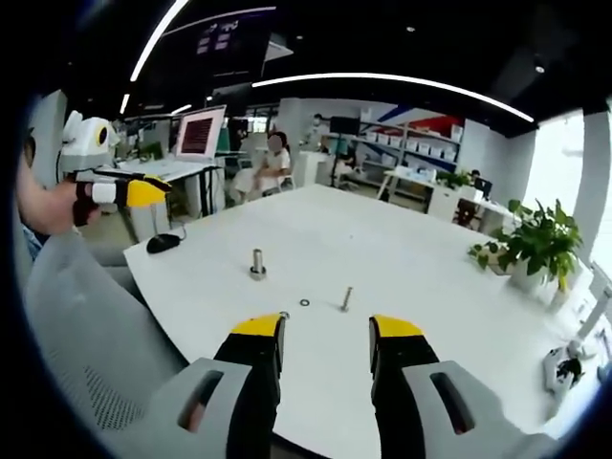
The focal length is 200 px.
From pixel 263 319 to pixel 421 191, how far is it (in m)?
4.965

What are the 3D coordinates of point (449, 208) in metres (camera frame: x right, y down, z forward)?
(1.829, -0.283, 2.452)

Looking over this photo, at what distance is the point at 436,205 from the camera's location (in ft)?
8.308

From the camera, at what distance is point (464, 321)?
13.43 inches

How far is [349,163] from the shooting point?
4.270m

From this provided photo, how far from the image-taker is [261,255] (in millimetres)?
406

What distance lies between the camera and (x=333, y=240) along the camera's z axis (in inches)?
24.79

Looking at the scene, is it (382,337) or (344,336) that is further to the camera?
(344,336)

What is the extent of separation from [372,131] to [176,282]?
18.236 ft

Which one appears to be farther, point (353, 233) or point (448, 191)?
point (448, 191)

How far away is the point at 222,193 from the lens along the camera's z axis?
2249 millimetres

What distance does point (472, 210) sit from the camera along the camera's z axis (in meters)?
2.891

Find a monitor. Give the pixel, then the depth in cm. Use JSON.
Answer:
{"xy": [196, 134], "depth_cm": 68.6}

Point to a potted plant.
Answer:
[535,251]

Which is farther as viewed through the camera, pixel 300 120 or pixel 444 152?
pixel 300 120

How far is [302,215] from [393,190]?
4.194 m

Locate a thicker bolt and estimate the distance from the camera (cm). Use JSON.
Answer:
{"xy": [257, 264], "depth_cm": 40.8}

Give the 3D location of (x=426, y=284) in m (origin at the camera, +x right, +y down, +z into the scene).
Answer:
(0.275, 0.146, 0.466)

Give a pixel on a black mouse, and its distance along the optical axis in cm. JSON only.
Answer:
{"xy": [163, 243], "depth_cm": 43.7}

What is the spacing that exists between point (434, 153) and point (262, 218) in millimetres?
4934

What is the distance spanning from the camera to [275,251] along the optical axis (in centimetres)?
53.1
